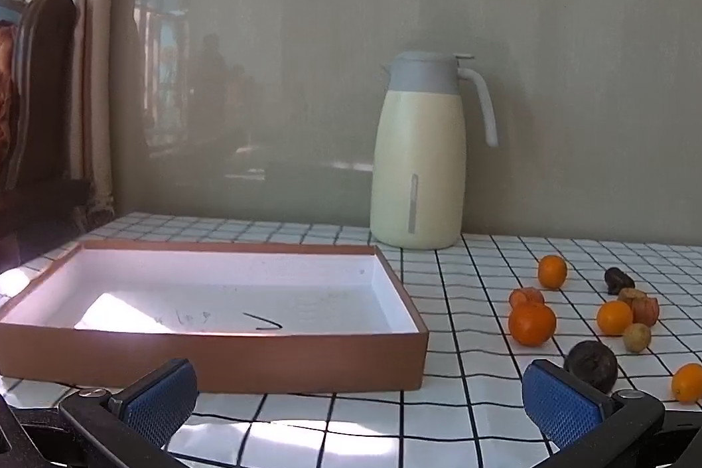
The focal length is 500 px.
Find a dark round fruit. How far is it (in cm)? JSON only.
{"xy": [592, 361], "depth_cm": 33.4}
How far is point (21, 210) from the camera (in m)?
0.589
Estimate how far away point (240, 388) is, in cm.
33.0
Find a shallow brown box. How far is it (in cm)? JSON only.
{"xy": [260, 316], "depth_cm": 45.1}
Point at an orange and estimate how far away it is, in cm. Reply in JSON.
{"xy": [533, 322], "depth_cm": 40.7}
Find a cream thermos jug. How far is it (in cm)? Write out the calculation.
Position in the image: (419, 160)
Opposite edges: (425, 248), (445, 54)
Size in the image = sqrt((445 - 425)^2 + (248 - 54)^2) = 195 px
True size: about 26.8 cm
Distance = focal length * true size / size in the image = 500 * 26.8 / 195 = 68.7 cm
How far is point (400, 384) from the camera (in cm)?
34.7
